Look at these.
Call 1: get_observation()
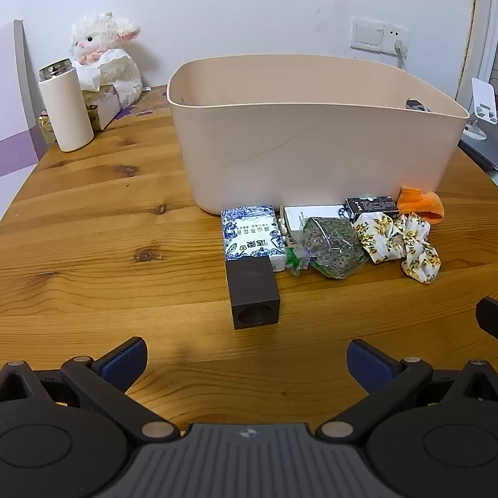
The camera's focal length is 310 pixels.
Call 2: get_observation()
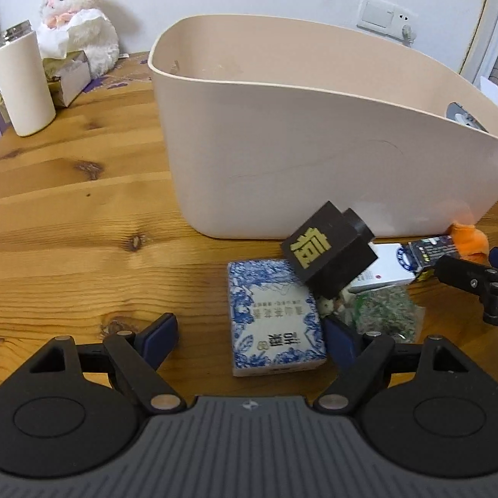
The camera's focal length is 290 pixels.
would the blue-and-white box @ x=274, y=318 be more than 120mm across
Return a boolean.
false

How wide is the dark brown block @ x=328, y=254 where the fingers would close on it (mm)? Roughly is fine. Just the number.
46

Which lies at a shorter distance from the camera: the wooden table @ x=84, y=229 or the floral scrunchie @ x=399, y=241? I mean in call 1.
floral scrunchie

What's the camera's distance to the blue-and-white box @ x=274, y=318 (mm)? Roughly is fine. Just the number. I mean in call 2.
146

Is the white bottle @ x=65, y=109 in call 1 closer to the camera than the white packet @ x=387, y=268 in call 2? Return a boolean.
false

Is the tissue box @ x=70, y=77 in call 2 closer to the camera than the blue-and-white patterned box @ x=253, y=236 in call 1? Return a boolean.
false

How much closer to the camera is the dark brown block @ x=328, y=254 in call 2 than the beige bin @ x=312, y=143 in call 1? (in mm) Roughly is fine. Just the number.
97

